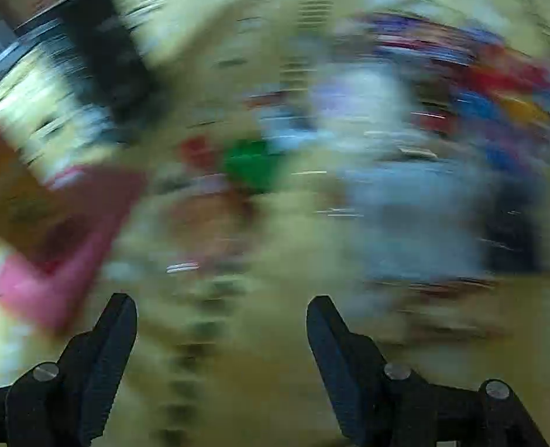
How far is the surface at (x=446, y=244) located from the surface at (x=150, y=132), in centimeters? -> Best guess: 32.5 cm.
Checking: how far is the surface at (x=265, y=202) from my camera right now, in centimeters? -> It's 28.8 cm away.
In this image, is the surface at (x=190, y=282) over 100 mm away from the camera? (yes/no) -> yes
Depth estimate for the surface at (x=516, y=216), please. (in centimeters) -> Approximately 20.2 cm.
